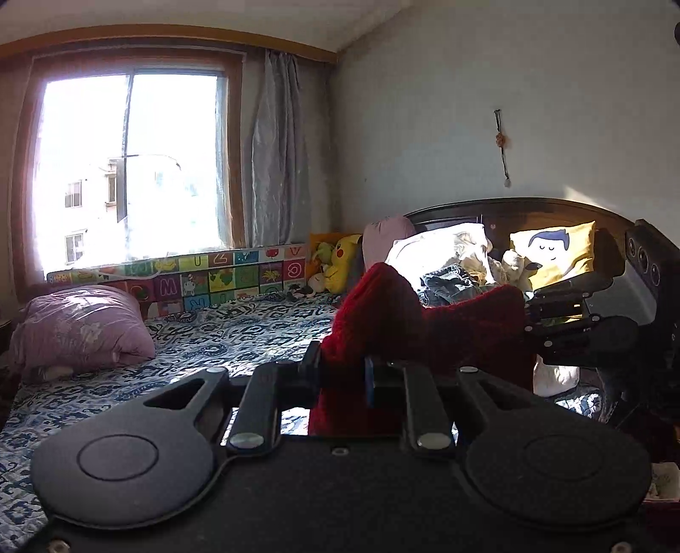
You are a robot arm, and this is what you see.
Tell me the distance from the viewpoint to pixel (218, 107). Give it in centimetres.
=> 183.5 cm.
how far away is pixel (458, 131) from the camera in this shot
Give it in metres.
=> 1.471 m.
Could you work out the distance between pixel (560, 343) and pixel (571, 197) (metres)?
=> 1.233 m.
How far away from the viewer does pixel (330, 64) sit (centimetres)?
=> 216.3 cm.
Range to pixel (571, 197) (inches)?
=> 41.9 in.
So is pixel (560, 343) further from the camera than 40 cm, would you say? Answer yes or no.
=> No.
